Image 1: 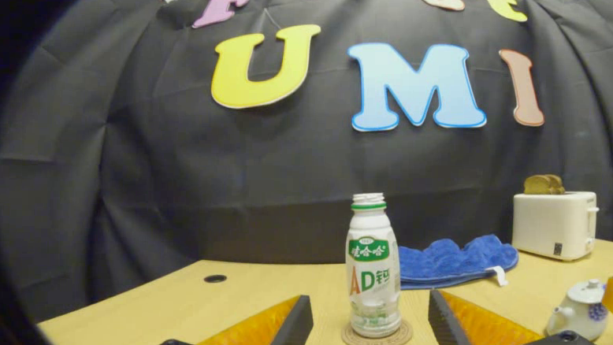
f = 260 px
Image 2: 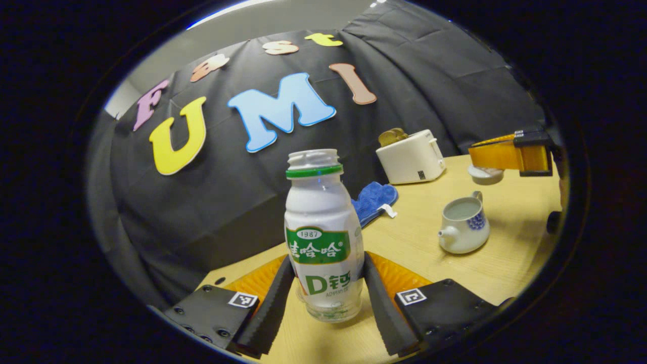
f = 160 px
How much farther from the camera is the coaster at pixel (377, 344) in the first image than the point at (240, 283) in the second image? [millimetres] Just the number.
137
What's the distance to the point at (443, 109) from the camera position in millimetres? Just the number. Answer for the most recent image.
538
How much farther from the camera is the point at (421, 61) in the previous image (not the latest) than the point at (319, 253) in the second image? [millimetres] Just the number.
460
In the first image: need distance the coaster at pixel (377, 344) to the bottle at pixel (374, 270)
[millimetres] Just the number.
115
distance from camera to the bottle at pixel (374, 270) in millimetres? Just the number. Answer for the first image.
219
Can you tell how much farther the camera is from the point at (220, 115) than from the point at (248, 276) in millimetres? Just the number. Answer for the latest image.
344
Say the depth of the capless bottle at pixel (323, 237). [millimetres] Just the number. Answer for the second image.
87
